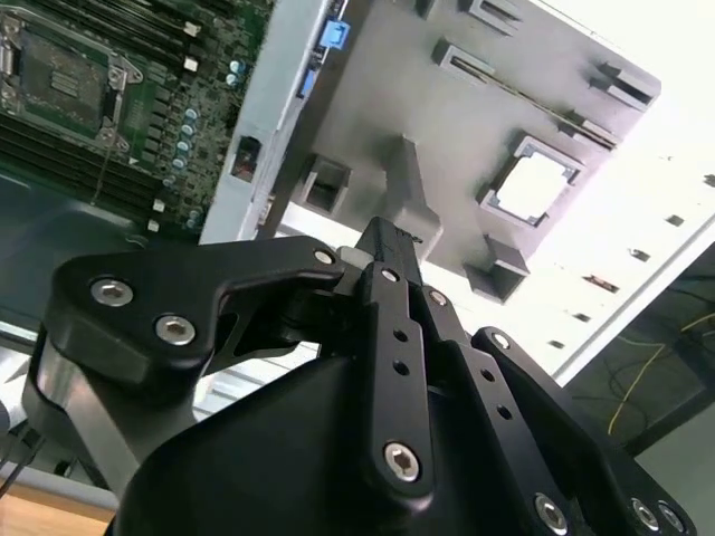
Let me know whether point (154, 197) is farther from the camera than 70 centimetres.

no

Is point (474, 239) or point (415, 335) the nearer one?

point (415, 335)

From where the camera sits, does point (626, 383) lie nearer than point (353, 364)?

no

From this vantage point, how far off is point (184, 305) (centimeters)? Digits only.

7.7

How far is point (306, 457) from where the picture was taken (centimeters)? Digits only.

6.5

